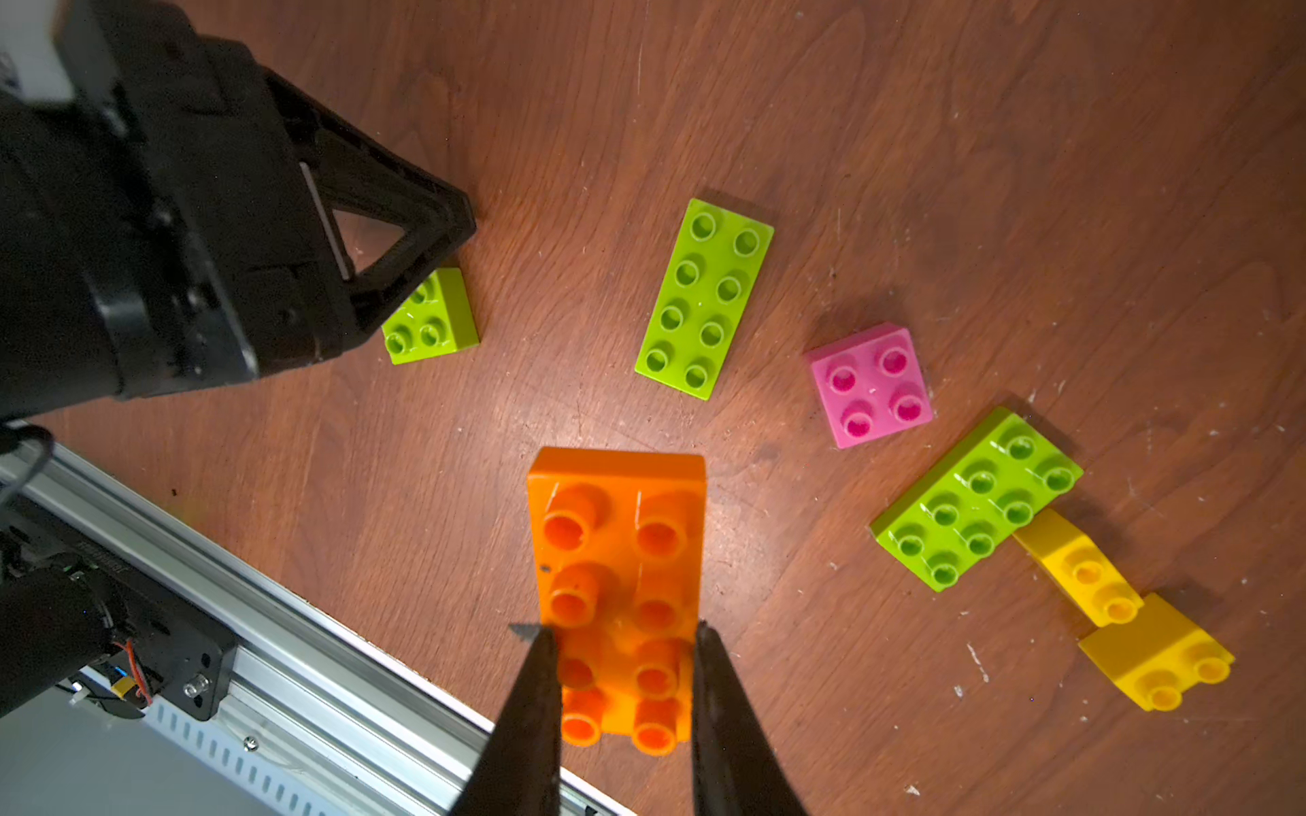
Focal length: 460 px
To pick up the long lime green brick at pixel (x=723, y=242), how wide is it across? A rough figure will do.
About 3 cm.
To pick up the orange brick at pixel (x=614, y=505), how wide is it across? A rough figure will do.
About 3 cm.
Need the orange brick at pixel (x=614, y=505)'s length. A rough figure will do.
Approximately 6 cm.
